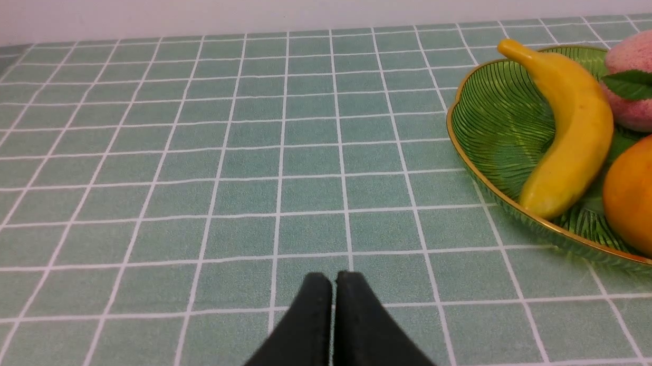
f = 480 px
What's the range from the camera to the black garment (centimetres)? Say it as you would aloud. Black garment not found.
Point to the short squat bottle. Not visible.
Tell me the distance from the camera to the plate. I need it in centimetres. Say it as you would aloud. Thirty-eight centimetres.
